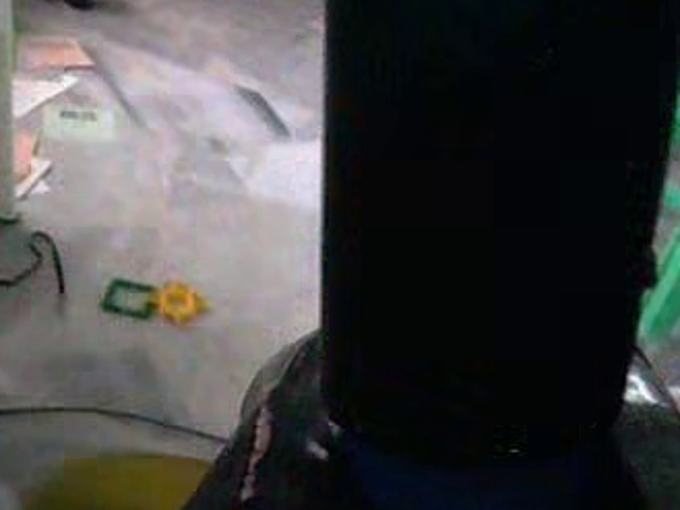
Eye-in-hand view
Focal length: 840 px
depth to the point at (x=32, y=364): 41.6 in
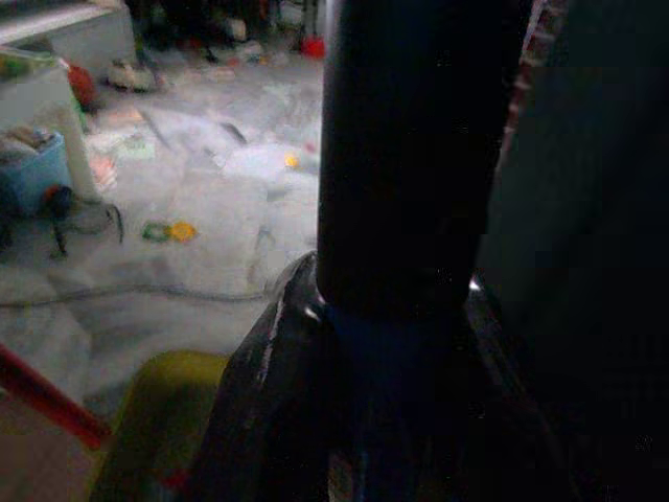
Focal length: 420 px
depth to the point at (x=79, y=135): 44.7 in
